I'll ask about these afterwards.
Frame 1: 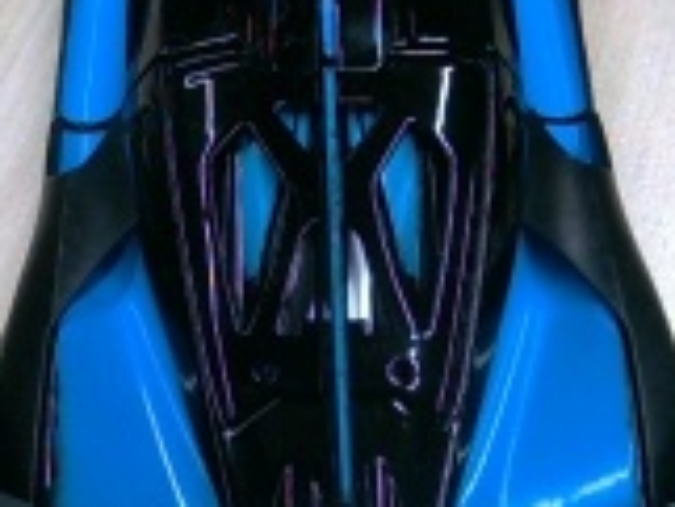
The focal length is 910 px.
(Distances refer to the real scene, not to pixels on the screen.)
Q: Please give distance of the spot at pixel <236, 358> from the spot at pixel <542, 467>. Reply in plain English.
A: It comes to 26 millimetres.
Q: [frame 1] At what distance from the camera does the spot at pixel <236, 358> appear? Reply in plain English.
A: Somewhere near 76 millimetres.
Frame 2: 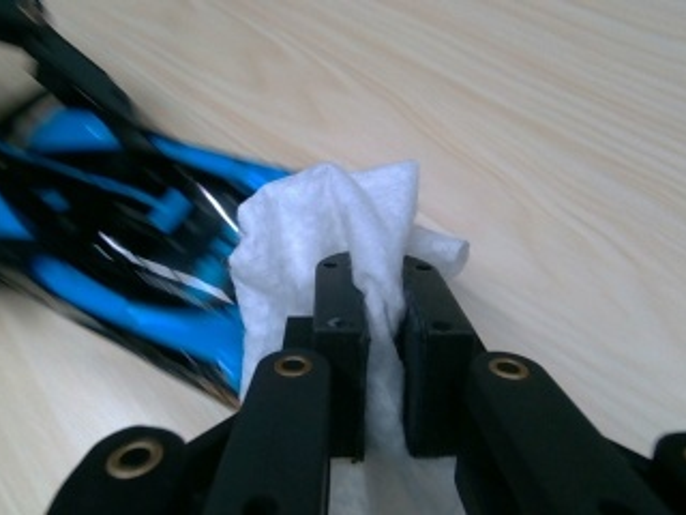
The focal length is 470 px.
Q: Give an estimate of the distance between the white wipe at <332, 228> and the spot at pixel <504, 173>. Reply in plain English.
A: It comes to 93 millimetres.
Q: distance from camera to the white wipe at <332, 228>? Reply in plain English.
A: Its depth is about 91 millimetres.
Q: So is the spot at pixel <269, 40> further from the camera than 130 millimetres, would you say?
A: Yes.
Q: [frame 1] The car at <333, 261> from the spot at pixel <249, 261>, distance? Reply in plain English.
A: Somewhere around 7 millimetres.
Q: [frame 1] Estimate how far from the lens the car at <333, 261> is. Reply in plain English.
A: It's about 78 millimetres away.
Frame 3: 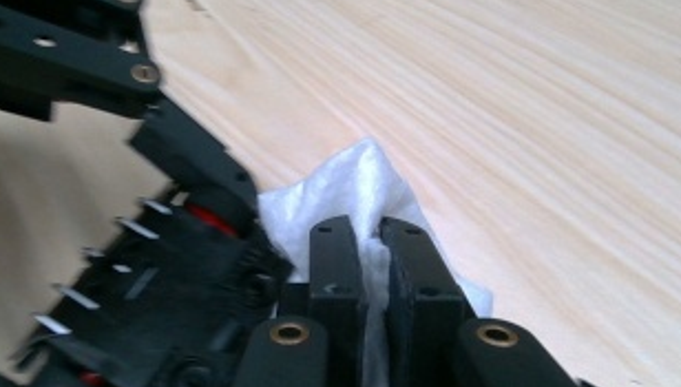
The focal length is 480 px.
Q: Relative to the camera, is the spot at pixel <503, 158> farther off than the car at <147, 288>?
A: Yes.
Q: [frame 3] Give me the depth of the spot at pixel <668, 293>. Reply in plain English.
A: 162 millimetres or so.
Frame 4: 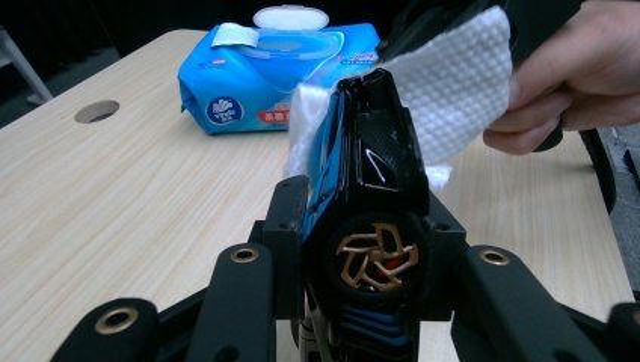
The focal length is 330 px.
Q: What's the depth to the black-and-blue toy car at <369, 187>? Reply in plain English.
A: About 72 millimetres.
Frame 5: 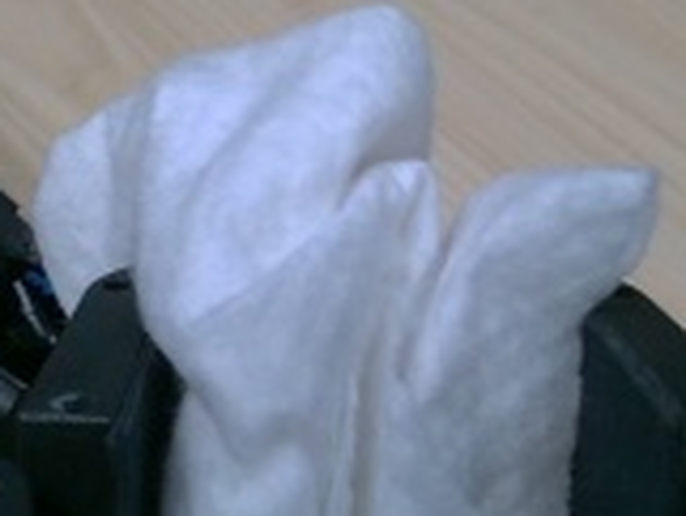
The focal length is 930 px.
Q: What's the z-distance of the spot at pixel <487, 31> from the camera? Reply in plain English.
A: About 304 millimetres from the camera.
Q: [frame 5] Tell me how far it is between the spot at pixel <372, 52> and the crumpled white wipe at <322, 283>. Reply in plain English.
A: It's about 27 millimetres.
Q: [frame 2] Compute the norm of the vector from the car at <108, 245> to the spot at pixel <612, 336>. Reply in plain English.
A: About 140 millimetres apart.
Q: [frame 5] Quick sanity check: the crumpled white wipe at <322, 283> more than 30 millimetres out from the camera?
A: Yes.
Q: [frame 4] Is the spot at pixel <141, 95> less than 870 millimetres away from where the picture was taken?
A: Yes.
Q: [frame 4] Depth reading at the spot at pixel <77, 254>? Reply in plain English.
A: Roughly 243 millimetres from the viewpoint.
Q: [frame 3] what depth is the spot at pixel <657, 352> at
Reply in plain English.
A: Maybe 148 millimetres.
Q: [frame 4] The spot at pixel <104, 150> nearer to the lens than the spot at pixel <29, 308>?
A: No.
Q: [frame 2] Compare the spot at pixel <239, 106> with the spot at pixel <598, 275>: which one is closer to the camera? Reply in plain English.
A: The spot at pixel <598, 275> is nearer the lens.
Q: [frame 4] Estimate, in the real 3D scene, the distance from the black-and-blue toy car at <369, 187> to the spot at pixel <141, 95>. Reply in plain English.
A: Around 422 millimetres.
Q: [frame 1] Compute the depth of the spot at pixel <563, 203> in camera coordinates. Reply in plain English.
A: Somewhere near 87 millimetres.
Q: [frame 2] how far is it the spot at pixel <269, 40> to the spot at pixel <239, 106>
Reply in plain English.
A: My estimate is 48 millimetres.
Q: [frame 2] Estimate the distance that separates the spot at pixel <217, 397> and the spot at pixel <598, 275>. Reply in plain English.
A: 112 millimetres or so.
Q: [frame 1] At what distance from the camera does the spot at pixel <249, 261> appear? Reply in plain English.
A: It's about 79 millimetres away.
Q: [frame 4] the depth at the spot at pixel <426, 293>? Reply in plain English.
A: The camera is 79 millimetres from the spot at pixel <426, 293>.
